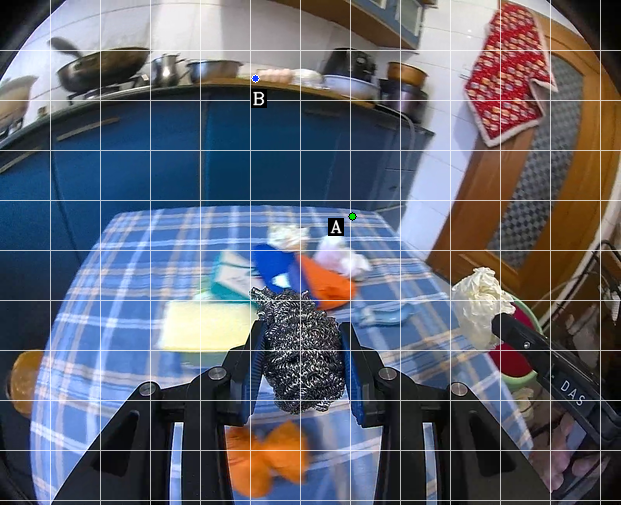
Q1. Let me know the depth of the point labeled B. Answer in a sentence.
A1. The point labeled B lies at roughly 595 millimeters from the camera.

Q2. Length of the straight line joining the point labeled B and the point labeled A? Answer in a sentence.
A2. From the point labeled B to the point labeled A it is 580 millimeters.

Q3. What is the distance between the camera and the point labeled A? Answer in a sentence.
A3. The z-distance from the camera to the point labeled A is 486 millimeters.

